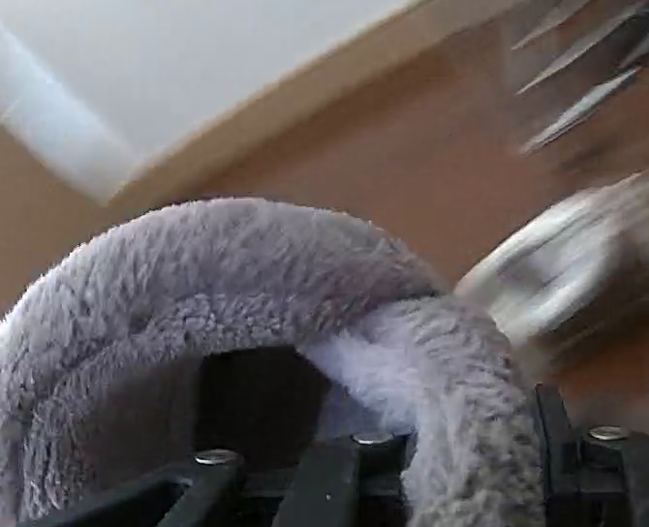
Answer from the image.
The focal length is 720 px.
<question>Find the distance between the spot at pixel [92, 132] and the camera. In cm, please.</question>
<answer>118.1 cm</answer>
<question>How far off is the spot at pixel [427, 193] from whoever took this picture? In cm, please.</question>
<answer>70.5 cm</answer>
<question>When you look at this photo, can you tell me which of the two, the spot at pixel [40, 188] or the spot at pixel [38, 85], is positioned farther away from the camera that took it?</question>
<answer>The spot at pixel [40, 188]</answer>
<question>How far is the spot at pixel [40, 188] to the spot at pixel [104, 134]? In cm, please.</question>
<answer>24.7 cm</answer>
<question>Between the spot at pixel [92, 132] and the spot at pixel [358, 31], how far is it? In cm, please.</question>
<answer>50.5 cm</answer>
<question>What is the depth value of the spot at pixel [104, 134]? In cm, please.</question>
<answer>118.5 cm</answer>
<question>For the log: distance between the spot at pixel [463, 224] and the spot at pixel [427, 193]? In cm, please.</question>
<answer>8.4 cm</answer>
